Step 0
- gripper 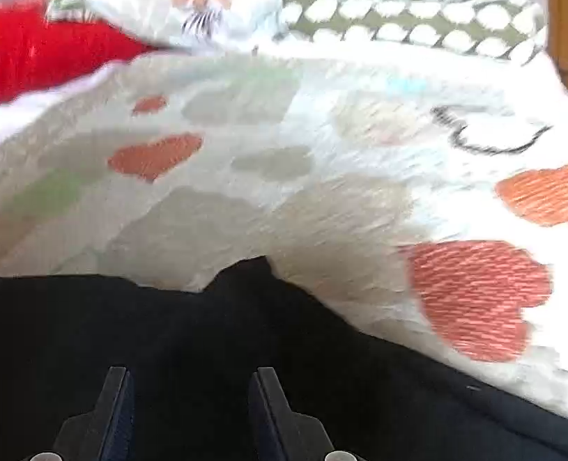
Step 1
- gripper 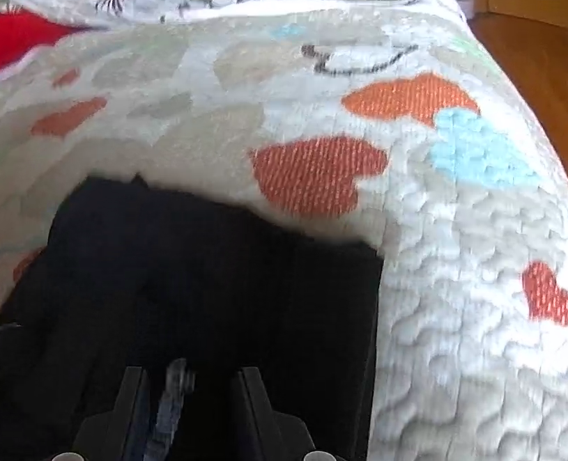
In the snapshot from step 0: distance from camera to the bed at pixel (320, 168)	0.338 m
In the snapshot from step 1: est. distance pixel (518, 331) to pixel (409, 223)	0.090 m
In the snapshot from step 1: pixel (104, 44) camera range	0.606 m
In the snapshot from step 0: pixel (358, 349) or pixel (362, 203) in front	Pixel (358, 349)
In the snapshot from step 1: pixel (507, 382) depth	0.172 m
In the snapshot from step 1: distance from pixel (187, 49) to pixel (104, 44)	0.208 m
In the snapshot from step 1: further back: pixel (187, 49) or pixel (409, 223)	Pixel (187, 49)
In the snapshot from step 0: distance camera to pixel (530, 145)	0.338 m
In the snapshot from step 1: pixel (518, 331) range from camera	0.191 m
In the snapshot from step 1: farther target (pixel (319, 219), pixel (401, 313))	Pixel (319, 219)
